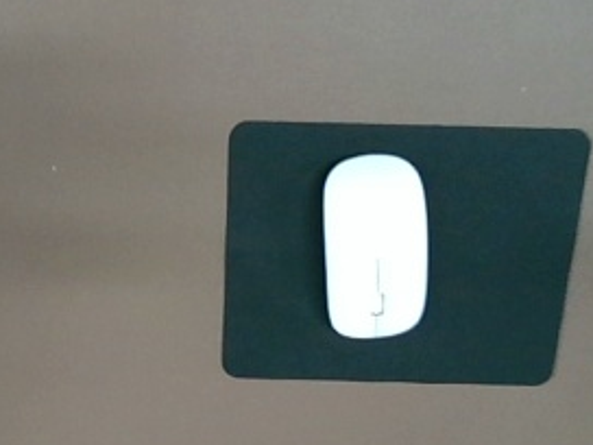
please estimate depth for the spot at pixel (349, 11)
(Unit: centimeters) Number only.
47.3

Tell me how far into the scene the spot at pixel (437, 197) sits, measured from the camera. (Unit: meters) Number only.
0.510

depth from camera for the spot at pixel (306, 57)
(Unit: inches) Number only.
18.8

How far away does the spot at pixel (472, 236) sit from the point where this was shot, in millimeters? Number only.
520

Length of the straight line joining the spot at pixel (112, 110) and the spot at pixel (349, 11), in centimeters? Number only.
14.2

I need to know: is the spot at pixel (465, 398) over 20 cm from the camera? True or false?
true

